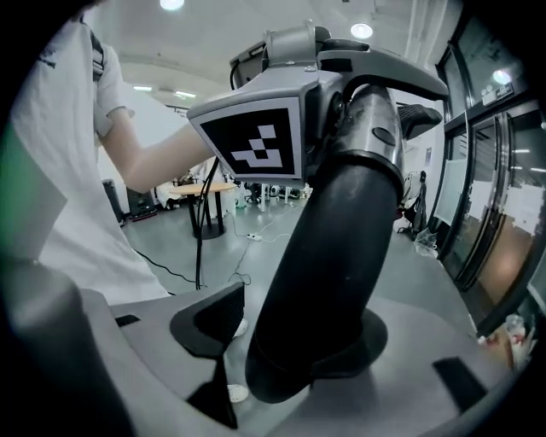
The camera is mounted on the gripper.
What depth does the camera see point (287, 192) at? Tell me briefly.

Depth: 4.06 m.

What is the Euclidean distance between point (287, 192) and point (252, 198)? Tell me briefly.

approx 1.17 m

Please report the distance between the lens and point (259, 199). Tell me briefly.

About 4.11 m.

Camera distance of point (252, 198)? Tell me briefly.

I'd estimate 4.19 m.

